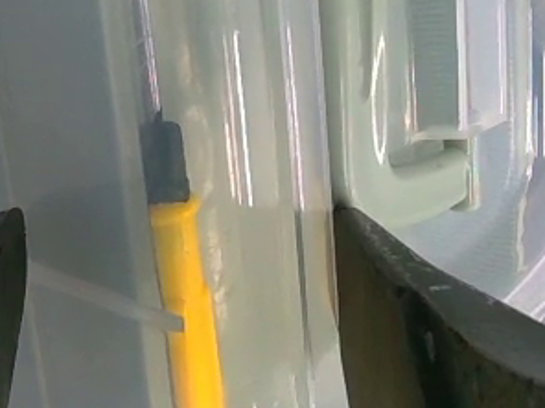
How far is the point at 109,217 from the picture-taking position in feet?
0.421

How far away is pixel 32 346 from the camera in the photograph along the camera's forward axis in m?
0.162

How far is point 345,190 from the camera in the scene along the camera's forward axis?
0.156 metres

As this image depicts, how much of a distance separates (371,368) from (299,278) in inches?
1.34

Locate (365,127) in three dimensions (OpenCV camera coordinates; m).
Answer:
(0.020, -0.017, 0.159)

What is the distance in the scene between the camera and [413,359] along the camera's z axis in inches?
3.87

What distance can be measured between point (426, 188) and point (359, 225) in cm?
5.0

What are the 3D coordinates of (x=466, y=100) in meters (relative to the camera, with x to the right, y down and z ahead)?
(0.046, -0.025, 0.178)

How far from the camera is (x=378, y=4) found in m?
0.154

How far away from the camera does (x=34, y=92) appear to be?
13.5 centimetres

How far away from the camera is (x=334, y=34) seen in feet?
0.463

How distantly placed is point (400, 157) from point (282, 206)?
0.141ft

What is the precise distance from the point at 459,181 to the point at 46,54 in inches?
4.34

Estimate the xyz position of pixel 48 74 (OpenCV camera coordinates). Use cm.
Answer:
(-4.2, -2.4, 13.1)

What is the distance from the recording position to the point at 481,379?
7.8cm

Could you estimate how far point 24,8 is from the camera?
0.131m

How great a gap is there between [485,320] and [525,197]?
14.0 centimetres
